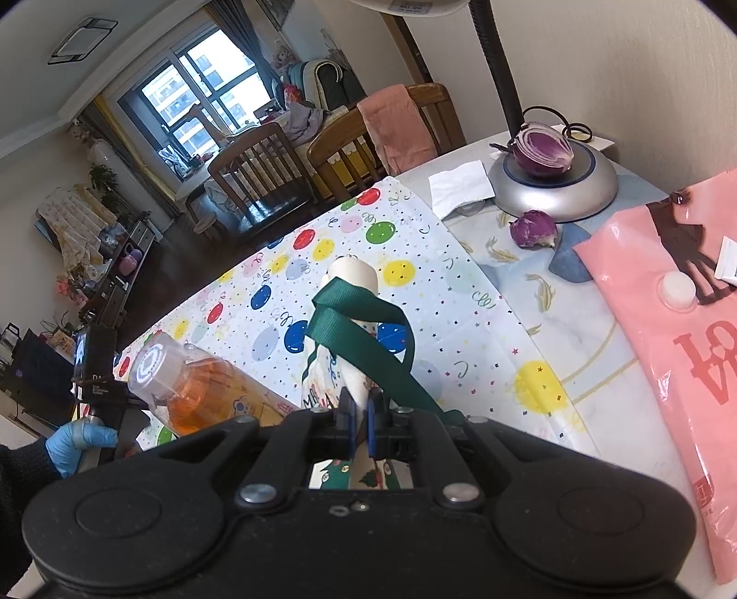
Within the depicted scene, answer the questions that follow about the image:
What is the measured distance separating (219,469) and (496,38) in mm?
436

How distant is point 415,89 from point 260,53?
4.012 metres

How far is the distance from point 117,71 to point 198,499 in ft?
15.906

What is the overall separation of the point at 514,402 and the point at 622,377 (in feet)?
0.282

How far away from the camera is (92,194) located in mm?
3109

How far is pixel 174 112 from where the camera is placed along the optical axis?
3565mm

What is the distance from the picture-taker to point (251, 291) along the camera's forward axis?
0.483m

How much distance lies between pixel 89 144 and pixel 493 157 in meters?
5.068

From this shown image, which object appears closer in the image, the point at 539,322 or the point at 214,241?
the point at 539,322

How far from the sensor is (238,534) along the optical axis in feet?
0.147

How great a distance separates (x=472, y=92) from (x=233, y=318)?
73.8 centimetres

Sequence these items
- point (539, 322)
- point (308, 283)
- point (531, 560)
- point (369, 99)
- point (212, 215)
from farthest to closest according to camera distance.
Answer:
point (212, 215) → point (369, 99) → point (308, 283) → point (539, 322) → point (531, 560)

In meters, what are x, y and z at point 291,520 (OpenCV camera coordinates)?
(-0.012, 0.034, 0.050)

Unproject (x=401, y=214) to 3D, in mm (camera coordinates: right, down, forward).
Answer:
(50, -132, 426)

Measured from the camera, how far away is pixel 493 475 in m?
0.066

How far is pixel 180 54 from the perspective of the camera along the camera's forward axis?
3.021 m

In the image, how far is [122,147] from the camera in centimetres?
335.5

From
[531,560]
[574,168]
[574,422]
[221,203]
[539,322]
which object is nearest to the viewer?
[531,560]

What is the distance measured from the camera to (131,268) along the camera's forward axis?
10.453 feet

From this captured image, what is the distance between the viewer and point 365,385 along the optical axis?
0.124 metres

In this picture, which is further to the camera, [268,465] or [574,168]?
[574,168]

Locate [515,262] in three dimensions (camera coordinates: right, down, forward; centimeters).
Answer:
(14.4, -5.1, 29.8)
